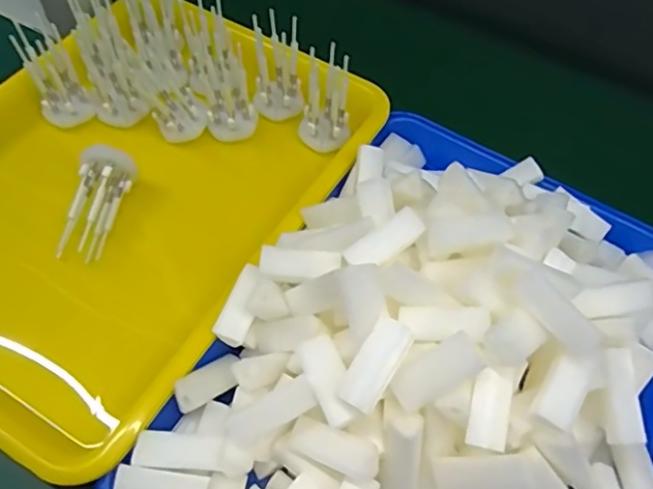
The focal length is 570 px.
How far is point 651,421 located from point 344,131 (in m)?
0.28

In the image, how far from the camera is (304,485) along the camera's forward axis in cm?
27.7

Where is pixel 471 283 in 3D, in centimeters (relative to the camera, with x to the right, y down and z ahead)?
(7.3, 2.0, 28.5)

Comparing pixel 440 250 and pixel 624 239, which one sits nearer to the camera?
pixel 440 250

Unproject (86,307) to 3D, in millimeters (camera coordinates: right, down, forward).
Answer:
(-214, 57, 514)

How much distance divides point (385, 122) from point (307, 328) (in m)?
0.19

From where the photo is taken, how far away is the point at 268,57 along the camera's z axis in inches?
17.10

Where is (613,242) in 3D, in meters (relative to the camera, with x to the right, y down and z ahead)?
(0.200, -0.002, 0.393)

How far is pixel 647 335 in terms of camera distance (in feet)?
1.10

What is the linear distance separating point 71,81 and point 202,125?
0.346 ft

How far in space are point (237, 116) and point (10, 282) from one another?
23.0 cm

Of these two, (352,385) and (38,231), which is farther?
(38,231)

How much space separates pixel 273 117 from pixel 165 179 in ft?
0.36

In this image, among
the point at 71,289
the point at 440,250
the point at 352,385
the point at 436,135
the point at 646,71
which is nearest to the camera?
the point at 352,385

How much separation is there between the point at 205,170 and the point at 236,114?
0.227 feet

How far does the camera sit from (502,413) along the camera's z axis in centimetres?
26.2

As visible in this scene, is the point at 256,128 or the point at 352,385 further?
the point at 256,128

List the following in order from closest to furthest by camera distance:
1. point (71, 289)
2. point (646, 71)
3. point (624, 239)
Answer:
point (624, 239) < point (71, 289) < point (646, 71)

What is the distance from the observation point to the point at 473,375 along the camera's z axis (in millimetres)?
260

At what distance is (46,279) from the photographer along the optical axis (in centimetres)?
48.4

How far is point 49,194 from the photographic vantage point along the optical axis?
0.46 meters

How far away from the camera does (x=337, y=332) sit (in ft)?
1.01

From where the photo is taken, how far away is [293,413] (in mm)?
277
